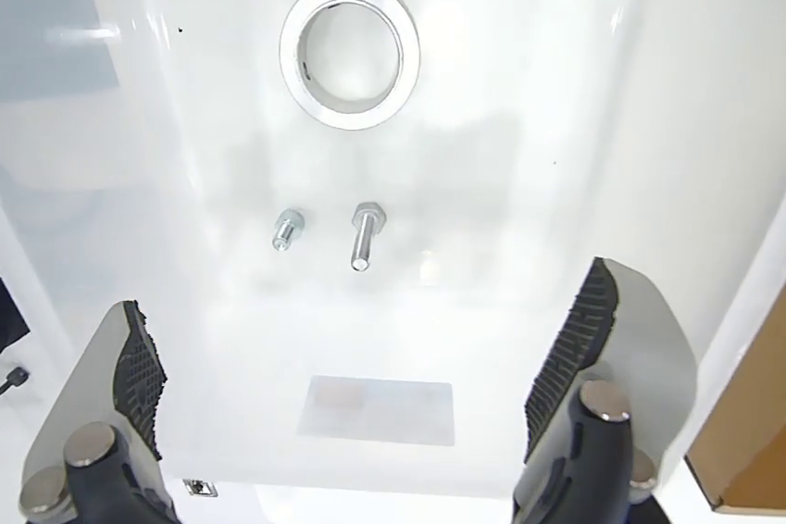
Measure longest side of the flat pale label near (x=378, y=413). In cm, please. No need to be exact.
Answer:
6 centimeters.
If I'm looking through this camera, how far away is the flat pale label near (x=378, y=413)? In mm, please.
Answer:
178 millimeters.
